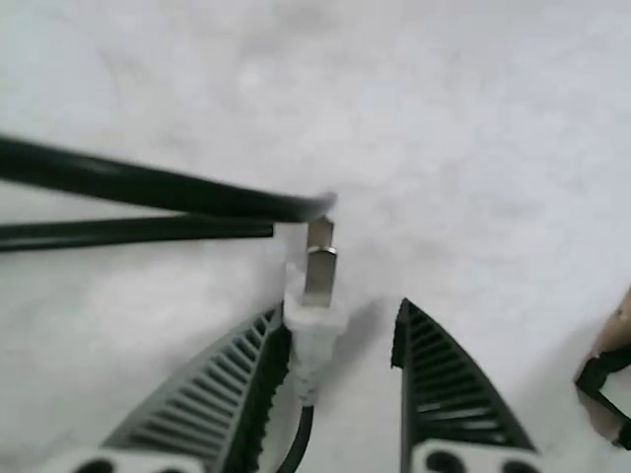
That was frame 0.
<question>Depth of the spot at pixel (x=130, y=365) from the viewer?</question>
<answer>approx. 0.118 meters</answer>
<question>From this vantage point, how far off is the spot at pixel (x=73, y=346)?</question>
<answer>approx. 0.110 meters</answer>
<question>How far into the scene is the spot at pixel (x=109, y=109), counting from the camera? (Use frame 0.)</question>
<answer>approx. 0.088 meters</answer>
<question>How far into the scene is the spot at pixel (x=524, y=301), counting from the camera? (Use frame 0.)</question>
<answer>approx. 0.159 meters</answer>
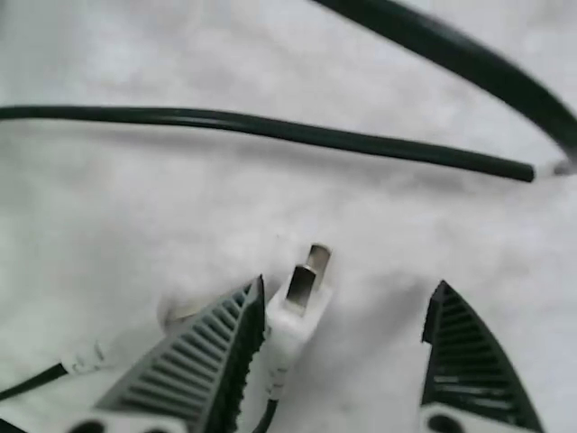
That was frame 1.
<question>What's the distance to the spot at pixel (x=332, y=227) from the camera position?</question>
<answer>approx. 0.121 meters</answer>
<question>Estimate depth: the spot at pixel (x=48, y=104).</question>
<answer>approx. 0.108 meters</answer>
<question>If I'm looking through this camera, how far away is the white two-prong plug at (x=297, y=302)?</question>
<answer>approx. 0.119 meters</answer>
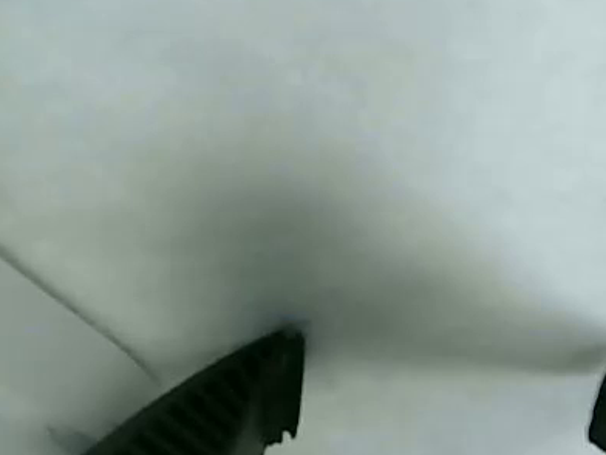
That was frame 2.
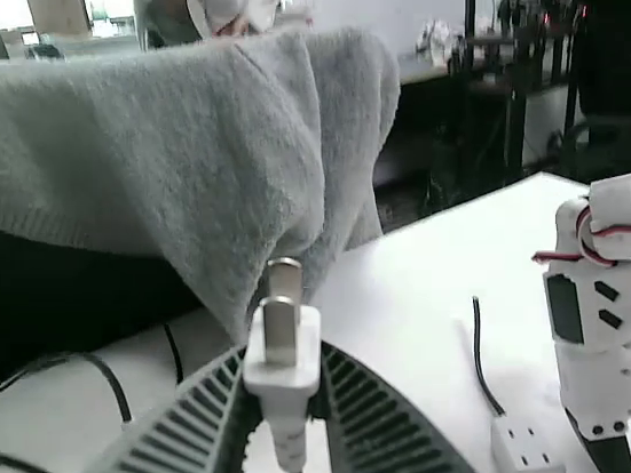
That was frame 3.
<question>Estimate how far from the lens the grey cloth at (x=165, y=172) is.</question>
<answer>approx. 0.365 meters</answer>
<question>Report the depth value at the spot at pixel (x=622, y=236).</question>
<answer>approx. 0.231 meters</answer>
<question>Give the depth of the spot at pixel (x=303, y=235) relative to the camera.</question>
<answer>approx. 0.418 meters</answer>
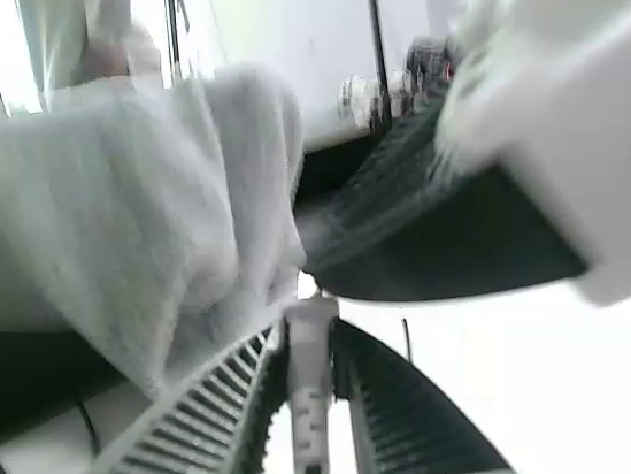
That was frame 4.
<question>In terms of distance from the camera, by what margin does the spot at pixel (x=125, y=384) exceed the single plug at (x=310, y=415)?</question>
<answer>approx. 0.278 meters</answer>
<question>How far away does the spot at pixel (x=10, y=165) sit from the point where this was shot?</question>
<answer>approx. 0.324 meters</answer>
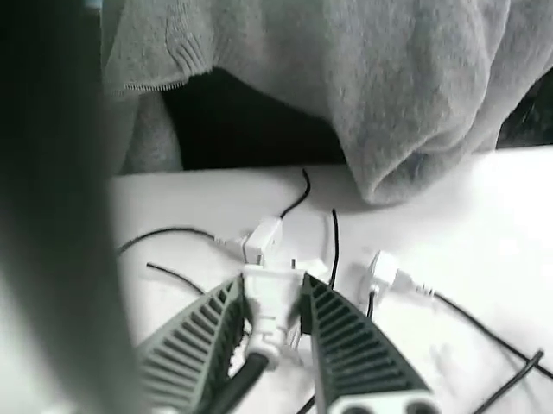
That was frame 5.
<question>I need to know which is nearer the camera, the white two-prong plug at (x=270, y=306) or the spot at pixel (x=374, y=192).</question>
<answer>the white two-prong plug at (x=270, y=306)</answer>
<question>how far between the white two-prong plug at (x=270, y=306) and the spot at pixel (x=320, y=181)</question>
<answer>approx. 0.317 meters</answer>
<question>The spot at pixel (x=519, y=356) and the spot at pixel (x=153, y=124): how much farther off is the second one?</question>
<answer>approx. 0.149 meters</answer>
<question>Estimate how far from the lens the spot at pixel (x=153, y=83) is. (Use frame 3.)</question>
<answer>approx. 0.344 meters</answer>
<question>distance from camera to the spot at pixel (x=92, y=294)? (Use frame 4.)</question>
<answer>approx. 0.350 meters</answer>
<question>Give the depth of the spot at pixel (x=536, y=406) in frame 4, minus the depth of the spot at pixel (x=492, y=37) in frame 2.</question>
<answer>0.237 meters</answer>
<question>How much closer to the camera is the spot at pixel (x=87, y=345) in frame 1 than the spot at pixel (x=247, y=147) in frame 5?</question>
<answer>0.339 meters</answer>
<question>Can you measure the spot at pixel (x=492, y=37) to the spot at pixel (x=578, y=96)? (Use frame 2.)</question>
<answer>approx. 0.015 meters</answer>
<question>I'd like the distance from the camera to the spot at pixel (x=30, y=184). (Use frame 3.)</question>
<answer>approx. 0.359 meters</answer>
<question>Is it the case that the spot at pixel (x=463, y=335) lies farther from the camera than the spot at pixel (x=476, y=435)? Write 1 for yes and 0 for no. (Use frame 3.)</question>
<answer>1</answer>
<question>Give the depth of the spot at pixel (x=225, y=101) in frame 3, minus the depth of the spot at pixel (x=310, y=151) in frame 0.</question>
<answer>0.249 meters</answer>
